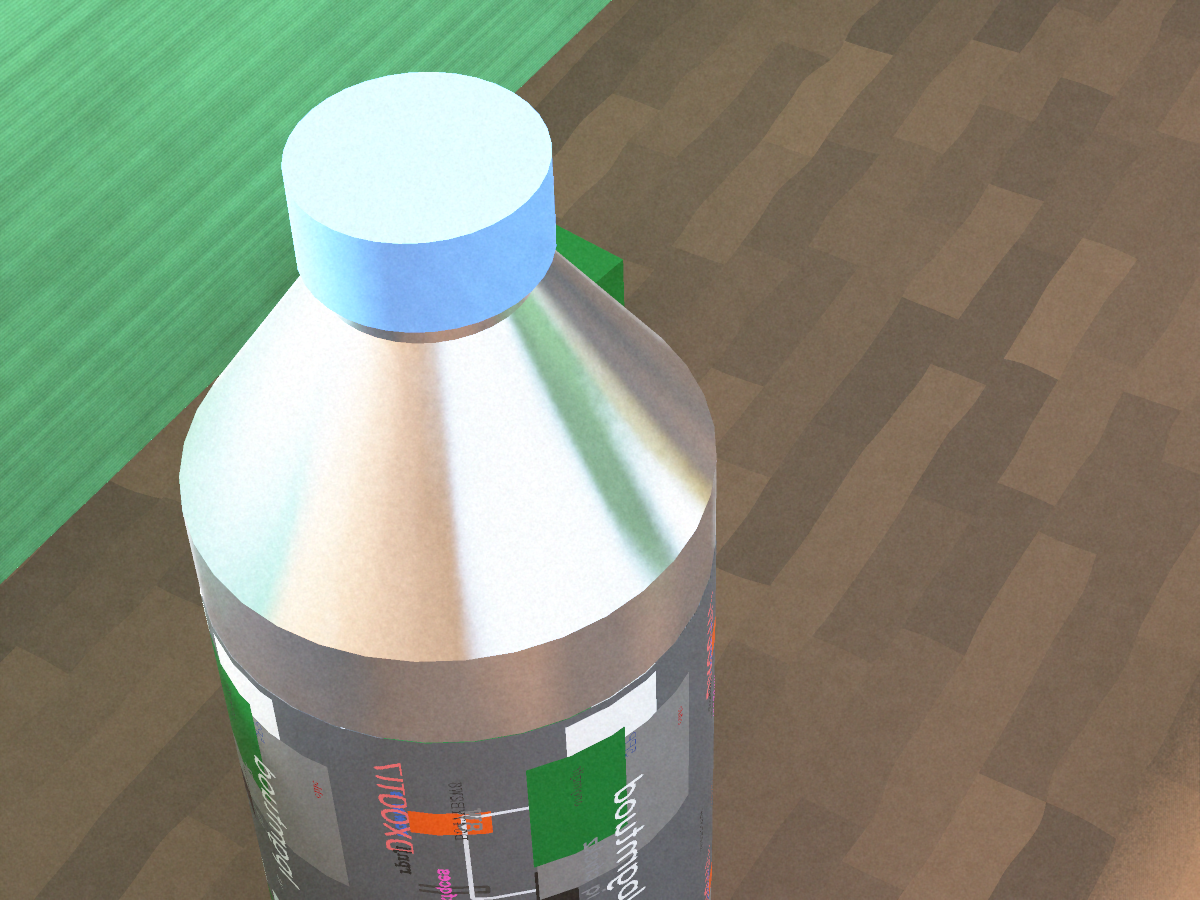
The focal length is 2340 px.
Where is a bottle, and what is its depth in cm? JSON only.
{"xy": [457, 532], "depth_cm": 26.7}
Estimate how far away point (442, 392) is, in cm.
26.4
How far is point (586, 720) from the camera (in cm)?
28.6
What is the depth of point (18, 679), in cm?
41.0
